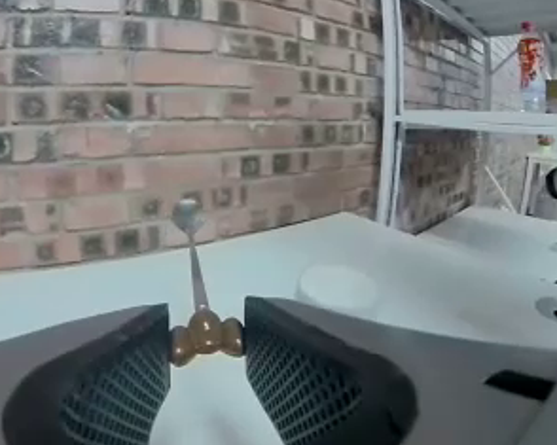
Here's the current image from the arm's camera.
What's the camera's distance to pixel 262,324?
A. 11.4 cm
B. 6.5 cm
A
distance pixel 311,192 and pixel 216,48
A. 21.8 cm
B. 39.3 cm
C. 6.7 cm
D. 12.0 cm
B
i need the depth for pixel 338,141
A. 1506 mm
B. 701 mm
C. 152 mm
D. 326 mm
B
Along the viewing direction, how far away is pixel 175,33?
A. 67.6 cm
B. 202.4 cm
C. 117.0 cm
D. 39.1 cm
D
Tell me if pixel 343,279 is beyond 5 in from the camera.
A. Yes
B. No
A
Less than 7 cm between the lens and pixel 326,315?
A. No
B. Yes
A
